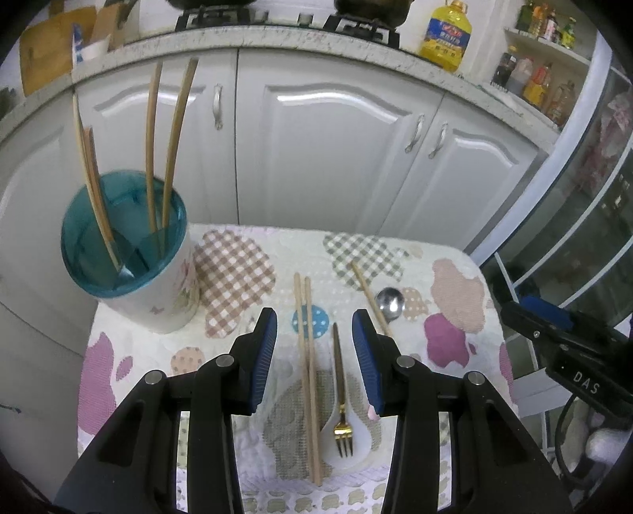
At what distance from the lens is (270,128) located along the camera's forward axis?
0.477 m

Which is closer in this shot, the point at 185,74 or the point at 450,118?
the point at 185,74

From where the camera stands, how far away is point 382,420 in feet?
0.682

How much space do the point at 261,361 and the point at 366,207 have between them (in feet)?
2.175

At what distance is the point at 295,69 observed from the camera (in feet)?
1.200

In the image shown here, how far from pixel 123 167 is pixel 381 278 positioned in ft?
2.275

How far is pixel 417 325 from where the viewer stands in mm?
284

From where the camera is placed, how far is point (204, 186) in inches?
23.23

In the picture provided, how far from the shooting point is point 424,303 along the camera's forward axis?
0.305 metres

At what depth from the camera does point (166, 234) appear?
188 millimetres

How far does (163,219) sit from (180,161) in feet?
1.418

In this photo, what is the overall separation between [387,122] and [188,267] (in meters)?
0.501

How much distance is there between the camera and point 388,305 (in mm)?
278

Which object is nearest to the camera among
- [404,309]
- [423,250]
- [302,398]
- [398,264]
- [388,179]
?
[302,398]

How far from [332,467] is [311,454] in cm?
2.5

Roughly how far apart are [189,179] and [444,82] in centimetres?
65.5

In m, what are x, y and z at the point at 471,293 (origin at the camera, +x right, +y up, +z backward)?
(0.253, -0.057, -0.328)

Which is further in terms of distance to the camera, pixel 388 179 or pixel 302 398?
pixel 388 179

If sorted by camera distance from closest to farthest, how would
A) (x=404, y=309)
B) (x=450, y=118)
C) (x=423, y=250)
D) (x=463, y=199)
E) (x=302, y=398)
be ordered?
(x=302, y=398) → (x=404, y=309) → (x=423, y=250) → (x=450, y=118) → (x=463, y=199)

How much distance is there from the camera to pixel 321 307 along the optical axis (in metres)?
0.279

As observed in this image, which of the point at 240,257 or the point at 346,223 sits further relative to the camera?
the point at 346,223

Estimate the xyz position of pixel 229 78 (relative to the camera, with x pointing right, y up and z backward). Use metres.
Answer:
(-0.165, 0.356, -0.365)

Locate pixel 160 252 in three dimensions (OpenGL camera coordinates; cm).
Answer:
(-13.9, 0.5, -19.2)
